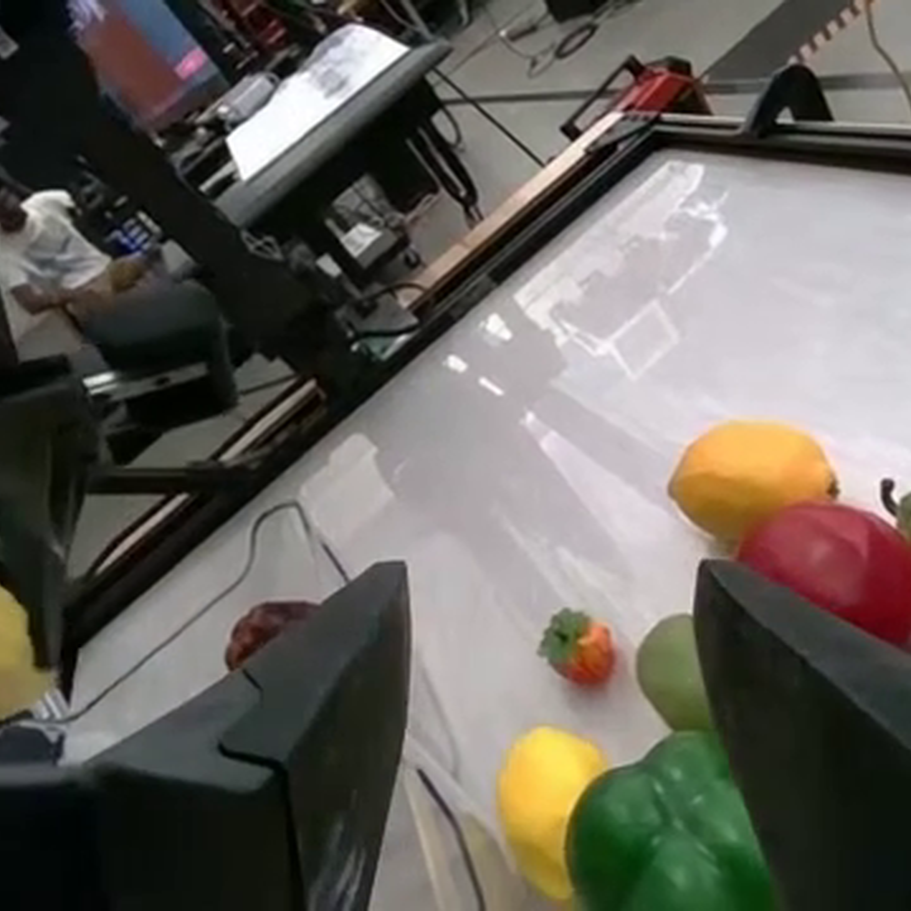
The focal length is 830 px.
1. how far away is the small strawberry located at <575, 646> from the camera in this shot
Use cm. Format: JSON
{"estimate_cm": 38.6}
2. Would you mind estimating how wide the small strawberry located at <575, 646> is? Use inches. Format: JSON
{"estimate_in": 1.4}
